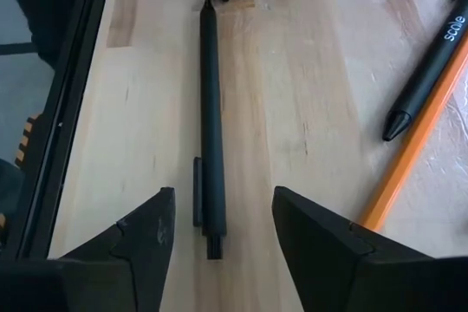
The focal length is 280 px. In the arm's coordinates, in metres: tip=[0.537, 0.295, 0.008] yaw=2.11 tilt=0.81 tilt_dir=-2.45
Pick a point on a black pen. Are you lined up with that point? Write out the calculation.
Black pen: at (407, 105)
Spot straight below the gripper: (233, 211)
Error right in the image ≈ 0.081 m
Error up in the image ≈ 0.045 m
Image right, in the arm's axes = (cos(yaw), sin(yaw)) = (cos(2.11), sin(2.11)) = (-0.513, 0.858)
Image up, in the arm's axes = (-sin(yaw), cos(yaw)) = (-0.858, -0.513)
Move = error right · image right + error up · image up = 0.081 · (-0.513, 0.858) + 0.045 · (-0.858, -0.513) = (-0.080, 0.046) m
Goal = tip + move = (0.537, 0.295) + (-0.080, 0.046) = (0.457, 0.341) m
Length of the move = √((-0.080)² + 0.046²) = 0.092 m
Lined up (within 0.02 m)? 0.092 ≥ 0.02, so no
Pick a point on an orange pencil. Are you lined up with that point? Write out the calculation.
Orange pencil: at (382, 199)
Spot straight below the gripper: (233, 211)
Error right in the image ≈ 0.061 m
Error up in the image ≈ 0.003 m
Image right, in the arm's axes = (cos(yaw), sin(yaw)) = (cos(2.11), sin(2.11)) = (-0.513, 0.858)
Image up, in the arm's axes = (-sin(yaw), cos(yaw)) = (-0.858, -0.513)
Move = error right · image right + error up · image up = 0.061 · (-0.513, 0.858) + 0.003 · (-0.858, -0.513) = (-0.034, 0.051) m
Goal = tip + move = (0.537, 0.295) + (-0.034, 0.051) = (0.503, 0.346) m
Length of the move = √((-0.034)² + 0.051²) = 0.061 m
Lined up (within 0.02 m)? 0.061 ≥ 0.02, so no
